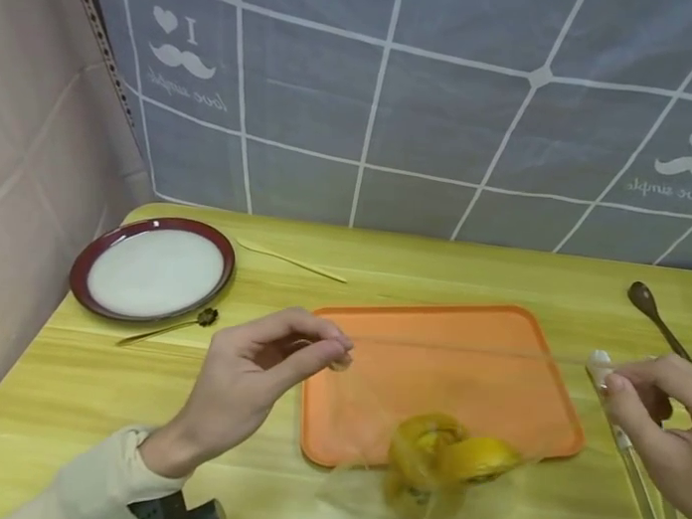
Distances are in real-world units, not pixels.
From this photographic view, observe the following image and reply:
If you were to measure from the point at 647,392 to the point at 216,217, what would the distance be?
609 millimetres

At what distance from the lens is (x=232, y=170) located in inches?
26.11

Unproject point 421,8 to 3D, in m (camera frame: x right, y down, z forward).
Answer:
(0.071, -0.257, 0.442)

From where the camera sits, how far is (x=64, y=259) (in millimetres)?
644

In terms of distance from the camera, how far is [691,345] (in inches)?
22.52

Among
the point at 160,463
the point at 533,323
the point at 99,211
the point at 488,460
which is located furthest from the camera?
the point at 99,211

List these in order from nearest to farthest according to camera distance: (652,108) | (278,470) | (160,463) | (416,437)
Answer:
(160,463) → (416,437) → (278,470) → (652,108)

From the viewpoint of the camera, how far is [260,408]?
27.6 cm

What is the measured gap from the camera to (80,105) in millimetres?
700

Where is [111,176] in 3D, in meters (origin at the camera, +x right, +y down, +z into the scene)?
(-0.391, -0.153, 0.802)

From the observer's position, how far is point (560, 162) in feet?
1.832

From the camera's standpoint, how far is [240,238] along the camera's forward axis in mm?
688

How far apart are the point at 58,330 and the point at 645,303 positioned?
2.484ft

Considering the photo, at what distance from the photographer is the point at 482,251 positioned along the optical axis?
2.255ft

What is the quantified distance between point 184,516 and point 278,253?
1.346 feet

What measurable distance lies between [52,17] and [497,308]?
69.7 centimetres

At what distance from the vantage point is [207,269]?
614 millimetres

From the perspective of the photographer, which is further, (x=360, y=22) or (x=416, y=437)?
(x=360, y=22)

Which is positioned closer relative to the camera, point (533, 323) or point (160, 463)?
point (160, 463)

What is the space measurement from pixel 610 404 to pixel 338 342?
0.173 metres

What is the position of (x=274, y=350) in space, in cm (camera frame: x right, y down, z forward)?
(-4.9, 6.9, 31.4)

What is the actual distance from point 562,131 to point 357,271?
0.311m

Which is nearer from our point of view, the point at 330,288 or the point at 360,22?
the point at 360,22
